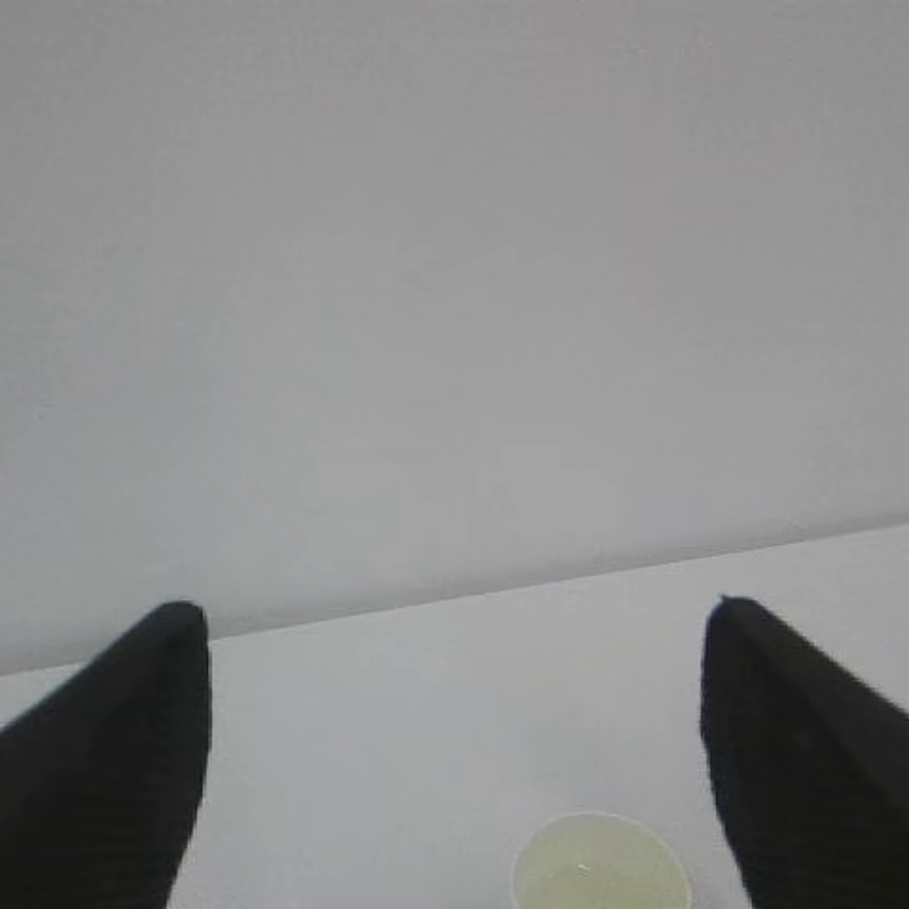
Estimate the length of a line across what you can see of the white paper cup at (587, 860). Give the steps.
True span ≈ 7.8 cm
Edge pixels: (516, 860), (677, 860)
Apparent span = 677 − 516 = 161 px
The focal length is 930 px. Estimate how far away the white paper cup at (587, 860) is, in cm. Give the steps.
Distance from the camera = focal length × true span ÷ apparent span = 930 × 7.8 ÷ 161 = 45.1 cm
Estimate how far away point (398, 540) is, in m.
0.685
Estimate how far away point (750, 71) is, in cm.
58.0
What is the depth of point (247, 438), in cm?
61.7
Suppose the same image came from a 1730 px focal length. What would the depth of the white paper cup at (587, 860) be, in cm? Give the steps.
Distance from the camera = focal length × true span ÷ apparent span = 1730 × 7.8 ÷ 161 = 83.8 cm
